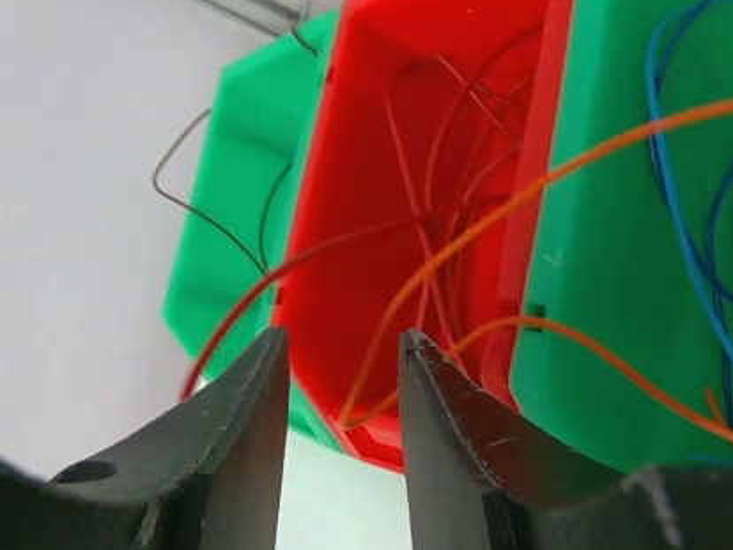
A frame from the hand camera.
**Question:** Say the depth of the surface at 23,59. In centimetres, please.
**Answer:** ~46.0 cm

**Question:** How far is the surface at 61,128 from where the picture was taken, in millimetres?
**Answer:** ~480 mm

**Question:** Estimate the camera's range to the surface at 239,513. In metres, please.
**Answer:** ~0.083 m

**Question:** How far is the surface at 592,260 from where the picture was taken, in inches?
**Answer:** ~6.6 in

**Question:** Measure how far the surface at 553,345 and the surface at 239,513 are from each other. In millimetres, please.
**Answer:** ~98 mm

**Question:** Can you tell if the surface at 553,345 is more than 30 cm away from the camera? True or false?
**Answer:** False

